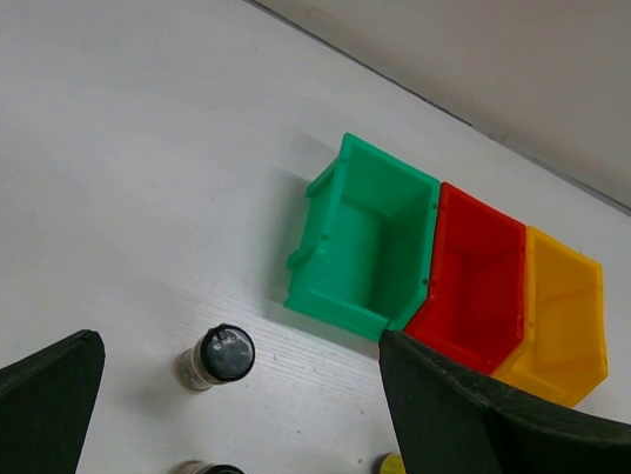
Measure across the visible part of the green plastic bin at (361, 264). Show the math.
True size: about 18.3 cm
Edge pixels: (344, 328), (390, 155)
Size in the image = sqrt((390 - 344)^2 + (328 - 155)^2) = 179 px
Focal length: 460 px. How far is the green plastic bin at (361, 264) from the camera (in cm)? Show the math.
Depth = focal length * true size / size in the image = 460 * 18.3 / 179 = 47.0 cm
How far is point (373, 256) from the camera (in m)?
0.52
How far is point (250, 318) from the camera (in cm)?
45.1
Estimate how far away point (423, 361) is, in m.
0.11
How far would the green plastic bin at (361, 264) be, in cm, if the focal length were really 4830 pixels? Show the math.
Depth = focal length * true size / size in the image = 4830 * 18.3 / 179 = 493.8 cm
